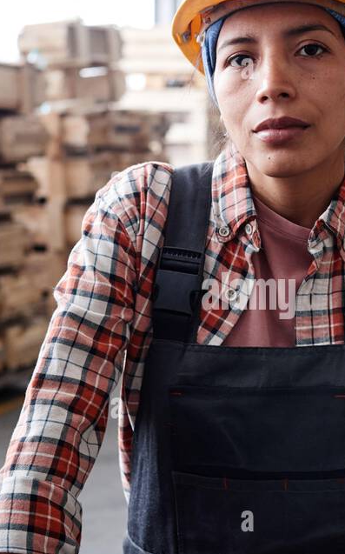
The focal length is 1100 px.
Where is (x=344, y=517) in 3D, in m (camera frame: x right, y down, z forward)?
(0.22, 0.30, 1.35)

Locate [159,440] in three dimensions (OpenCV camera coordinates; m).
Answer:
(-0.02, 0.21, 1.41)

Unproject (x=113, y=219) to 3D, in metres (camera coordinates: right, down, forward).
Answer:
(-0.08, -0.07, 1.44)

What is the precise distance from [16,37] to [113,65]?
63 cm

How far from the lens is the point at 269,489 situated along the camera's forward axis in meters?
1.35

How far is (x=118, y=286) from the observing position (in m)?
1.42

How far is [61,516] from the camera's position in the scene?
1311 mm

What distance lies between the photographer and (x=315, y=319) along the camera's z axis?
1427 mm

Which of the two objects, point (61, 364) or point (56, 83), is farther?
point (56, 83)

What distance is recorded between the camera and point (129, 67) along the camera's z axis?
28.7 ft

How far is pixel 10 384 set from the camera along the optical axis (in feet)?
19.5

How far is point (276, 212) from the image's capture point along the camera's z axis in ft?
4.99

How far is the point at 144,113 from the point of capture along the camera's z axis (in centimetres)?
720

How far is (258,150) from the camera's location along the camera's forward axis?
1433 millimetres

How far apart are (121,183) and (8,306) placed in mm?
4522

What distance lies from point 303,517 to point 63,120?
18.2 feet

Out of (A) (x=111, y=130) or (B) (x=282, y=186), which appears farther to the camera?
(A) (x=111, y=130)

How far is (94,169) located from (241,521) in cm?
553

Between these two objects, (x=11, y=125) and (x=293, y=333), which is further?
(x=11, y=125)

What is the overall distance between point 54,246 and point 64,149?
1.99 feet

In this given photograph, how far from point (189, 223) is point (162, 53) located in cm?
741
